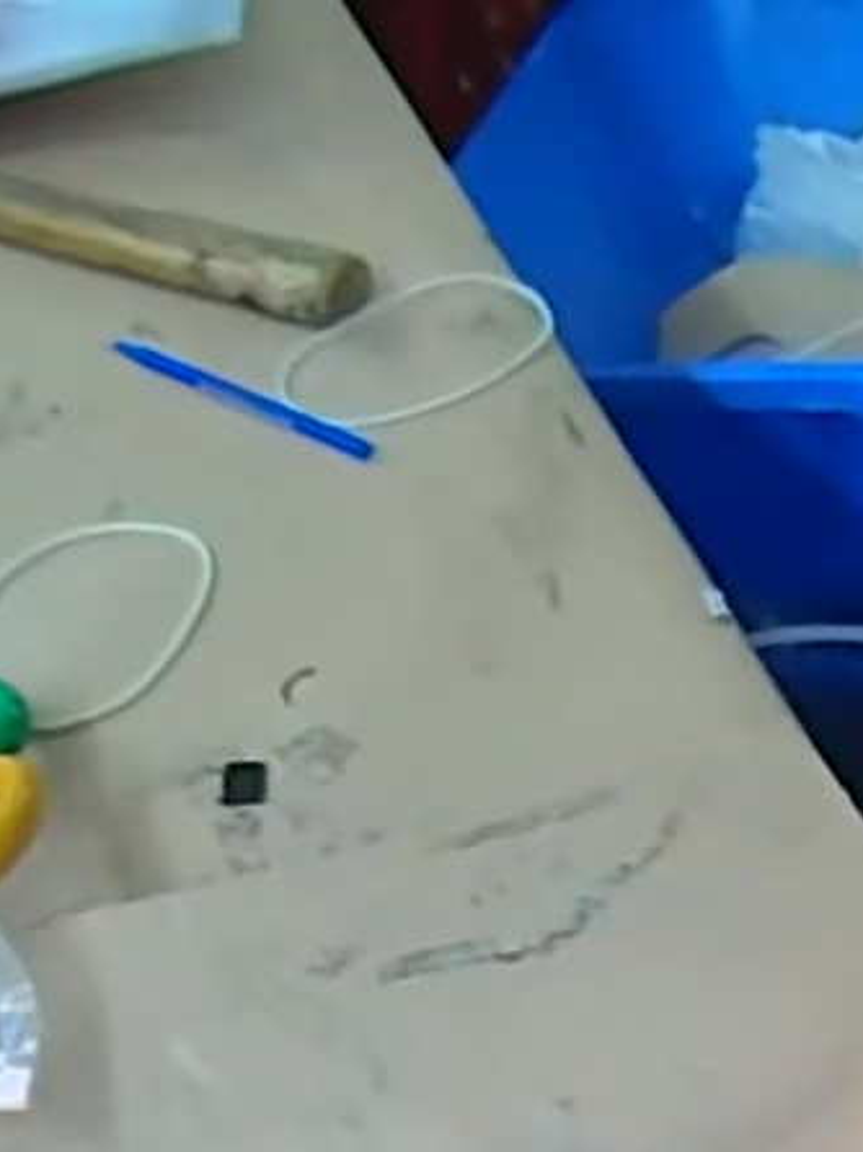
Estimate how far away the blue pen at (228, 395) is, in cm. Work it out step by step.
Opposite edges: (113, 340), (375, 454)
Real size across the line of sight: about 7.9 cm
Size in pixels = sqrt((375 - 113)^2 + (454 - 340)^2) = 286 px
Focal length: about 1770 px
Distance = focal length * real size / size in pixels = 1770 * 7.9 / 286 = 48.9 cm
